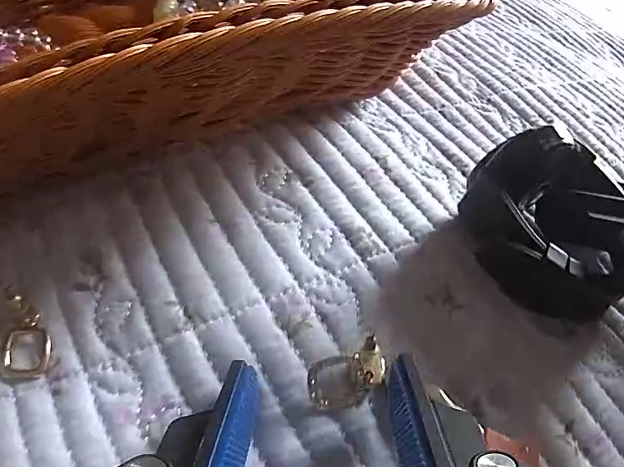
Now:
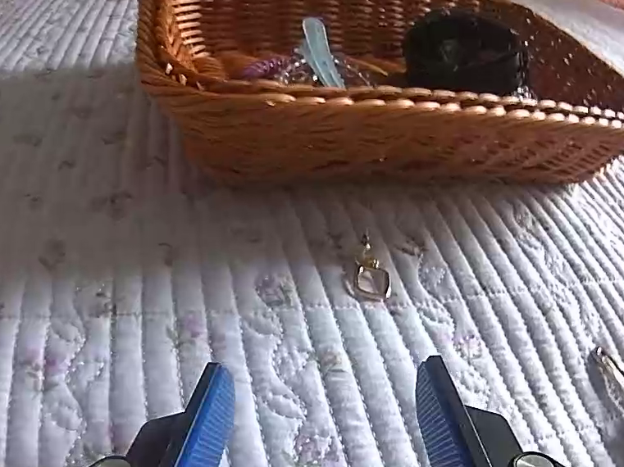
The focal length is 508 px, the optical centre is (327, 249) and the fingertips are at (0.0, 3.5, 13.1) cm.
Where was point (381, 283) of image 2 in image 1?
[37, 351]
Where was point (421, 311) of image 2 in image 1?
[94, 381]
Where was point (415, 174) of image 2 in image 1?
[101, 159]
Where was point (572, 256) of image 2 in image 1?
[351, 219]
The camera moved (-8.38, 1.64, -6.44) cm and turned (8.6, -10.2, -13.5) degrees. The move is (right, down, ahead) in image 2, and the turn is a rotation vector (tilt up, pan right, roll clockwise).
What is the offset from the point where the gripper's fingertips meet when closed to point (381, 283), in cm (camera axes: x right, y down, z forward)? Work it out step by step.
In image 1: (37, 351)
Lens distortion: too large to triangulate
Depth ≈ 19.4 cm
Right of the camera = (x - centre x) * depth / focal length = (381 - 327) * 19.4 / 508 = 2.1 cm
Down from the camera = (y - centre y) * depth / focal length = (283 - 249) * 19.4 / 508 = 1.3 cm
Offset = (right, down, depth) - fingertips = (2.1, 1.3, 19.4) - (0.0, 3.5, 13.1) = (2.1, -2.2, 6.3) cm
Between the fingers? no
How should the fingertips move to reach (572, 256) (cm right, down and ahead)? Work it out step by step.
In image 1: (351, 219)
Lens distortion: too large to triangulate
Depth ≈ 22.9 cm
Right of the camera ≈ 12.1 cm
Down from the camera ≈ 0.4 cm
Offset = (right, down, depth) - fingertips = (12.1, 0.4, 22.9) - (0.0, 3.5, 13.1) = (12.1, -3.1, 9.8) cm
Between the fingers? no
